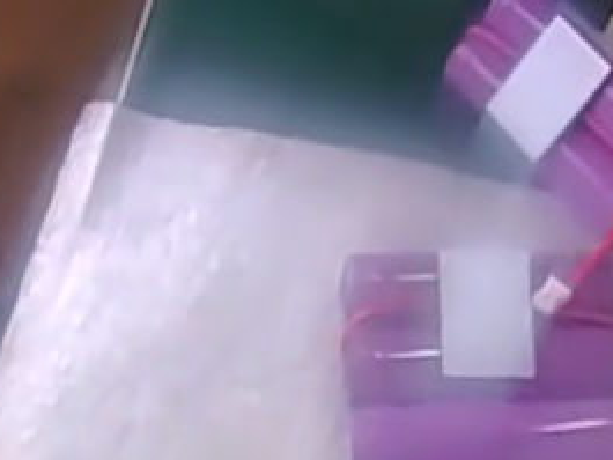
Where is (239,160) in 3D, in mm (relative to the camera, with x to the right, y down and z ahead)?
(-17, -18, 345)

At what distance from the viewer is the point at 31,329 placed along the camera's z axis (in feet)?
1.052

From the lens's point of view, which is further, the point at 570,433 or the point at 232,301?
the point at 232,301

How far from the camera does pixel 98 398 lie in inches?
12.26

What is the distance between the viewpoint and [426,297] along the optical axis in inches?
12.06

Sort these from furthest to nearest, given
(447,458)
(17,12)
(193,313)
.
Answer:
(17,12), (193,313), (447,458)

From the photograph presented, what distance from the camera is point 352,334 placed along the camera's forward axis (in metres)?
0.306

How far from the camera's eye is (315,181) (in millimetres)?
342

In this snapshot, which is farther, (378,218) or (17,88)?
(17,88)

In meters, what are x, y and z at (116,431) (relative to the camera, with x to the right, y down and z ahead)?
(-0.043, 0.046, 0.308)

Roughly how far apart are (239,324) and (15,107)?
485 mm

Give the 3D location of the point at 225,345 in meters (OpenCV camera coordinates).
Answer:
(-0.019, 0.027, 0.318)

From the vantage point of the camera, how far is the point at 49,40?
0.729 meters

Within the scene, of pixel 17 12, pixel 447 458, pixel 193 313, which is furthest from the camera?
pixel 17 12

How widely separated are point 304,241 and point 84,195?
0.185 feet

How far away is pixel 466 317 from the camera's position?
302 mm

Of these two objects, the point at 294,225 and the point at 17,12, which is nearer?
the point at 294,225

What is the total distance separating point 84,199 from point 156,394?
56mm

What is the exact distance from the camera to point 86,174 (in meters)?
0.341

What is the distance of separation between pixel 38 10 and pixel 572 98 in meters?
0.440

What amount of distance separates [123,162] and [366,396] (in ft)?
0.296

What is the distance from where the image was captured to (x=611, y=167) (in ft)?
1.079

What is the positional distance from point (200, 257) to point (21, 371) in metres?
0.050
